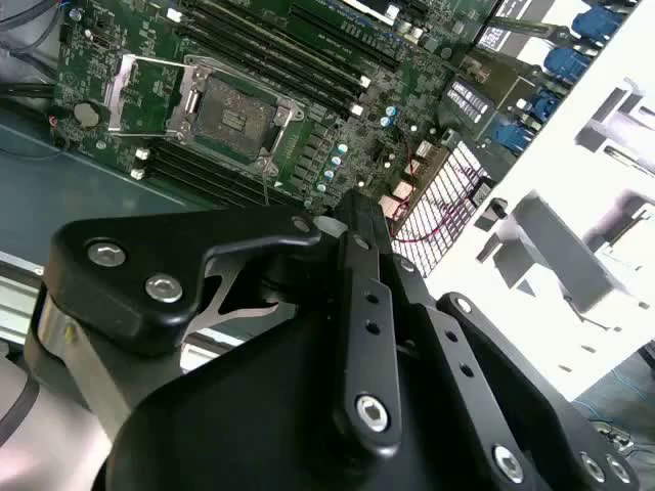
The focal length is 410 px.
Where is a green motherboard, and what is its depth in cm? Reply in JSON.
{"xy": [226, 102], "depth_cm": 32.9}
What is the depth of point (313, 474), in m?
0.058
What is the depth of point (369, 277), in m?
0.103
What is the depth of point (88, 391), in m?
0.071
